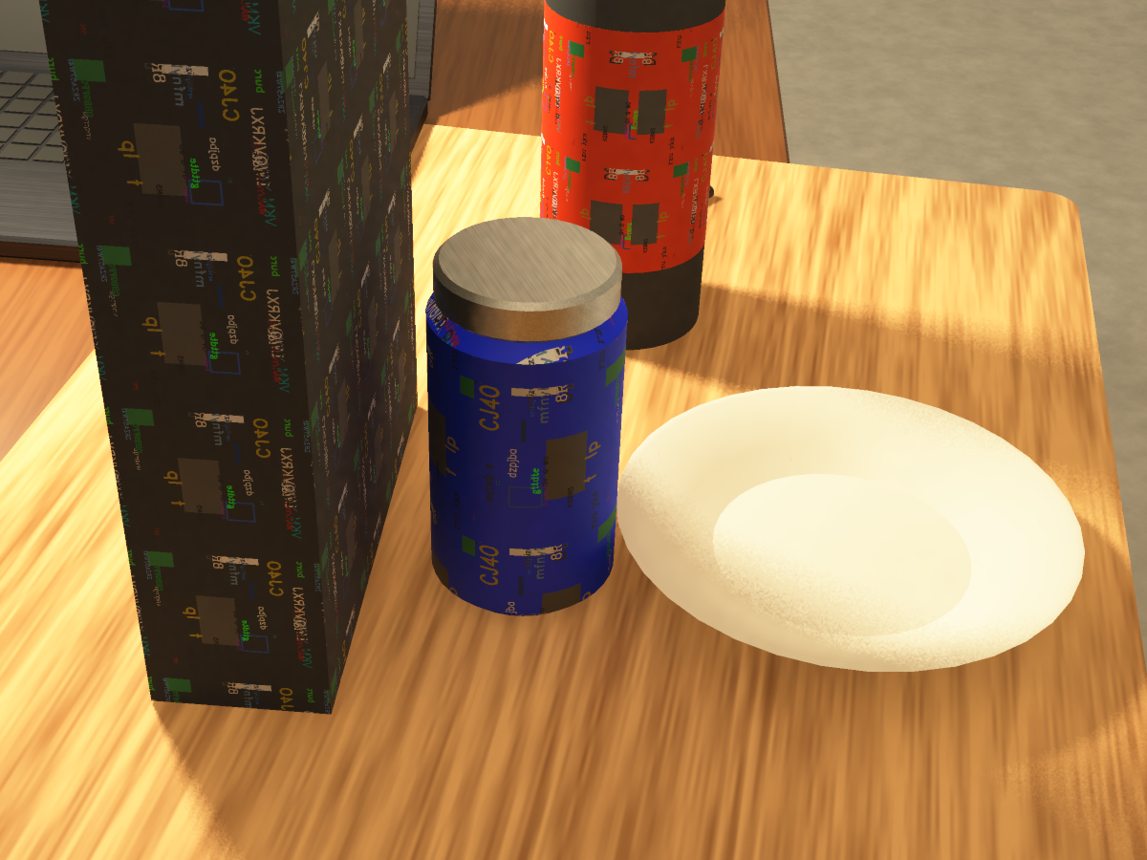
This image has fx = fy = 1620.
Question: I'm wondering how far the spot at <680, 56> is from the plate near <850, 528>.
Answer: Looks like 20.4 cm.

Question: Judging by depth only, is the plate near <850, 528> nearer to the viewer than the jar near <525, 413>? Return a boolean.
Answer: False

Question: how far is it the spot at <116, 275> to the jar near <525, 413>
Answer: Estimated: 14.1 cm.

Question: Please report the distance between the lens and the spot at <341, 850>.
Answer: It's roughly 49.4 cm from the lens.

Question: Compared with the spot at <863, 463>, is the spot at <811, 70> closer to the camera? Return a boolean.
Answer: False

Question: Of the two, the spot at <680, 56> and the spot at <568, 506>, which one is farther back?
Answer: I'd go with the spot at <680, 56>.

